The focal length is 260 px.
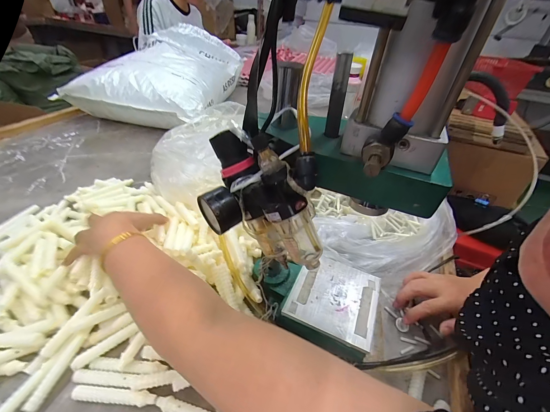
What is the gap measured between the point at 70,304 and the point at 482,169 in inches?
46.81

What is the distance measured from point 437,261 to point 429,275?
82 mm

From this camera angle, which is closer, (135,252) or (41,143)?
(135,252)

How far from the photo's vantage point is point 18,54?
69.98 inches

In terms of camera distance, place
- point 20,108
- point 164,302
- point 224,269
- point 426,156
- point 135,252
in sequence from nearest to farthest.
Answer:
point 426,156 < point 164,302 < point 135,252 < point 224,269 < point 20,108

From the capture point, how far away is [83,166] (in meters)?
0.686

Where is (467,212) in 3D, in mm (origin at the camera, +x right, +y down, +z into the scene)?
(576, 21, 779)

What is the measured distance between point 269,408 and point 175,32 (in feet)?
4.653

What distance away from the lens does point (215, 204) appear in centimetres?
22.3

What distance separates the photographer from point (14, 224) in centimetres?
48.4

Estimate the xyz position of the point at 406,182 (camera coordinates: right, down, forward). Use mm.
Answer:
(102, -18, 203)

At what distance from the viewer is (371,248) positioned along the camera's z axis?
18.92 inches

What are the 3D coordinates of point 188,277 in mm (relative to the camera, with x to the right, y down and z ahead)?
(-90, 75, 271)

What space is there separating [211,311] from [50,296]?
300 millimetres

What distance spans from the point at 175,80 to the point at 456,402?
0.961 meters

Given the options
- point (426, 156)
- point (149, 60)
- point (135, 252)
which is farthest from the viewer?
point (149, 60)

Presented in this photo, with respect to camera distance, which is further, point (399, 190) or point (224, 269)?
point (224, 269)

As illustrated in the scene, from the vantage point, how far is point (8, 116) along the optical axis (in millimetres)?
1465

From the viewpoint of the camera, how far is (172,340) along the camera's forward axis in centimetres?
21.2

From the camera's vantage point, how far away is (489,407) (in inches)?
5.29

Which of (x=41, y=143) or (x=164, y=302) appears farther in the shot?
(x=41, y=143)

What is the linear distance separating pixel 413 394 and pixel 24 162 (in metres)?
0.955

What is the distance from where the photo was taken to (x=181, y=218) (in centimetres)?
48.2
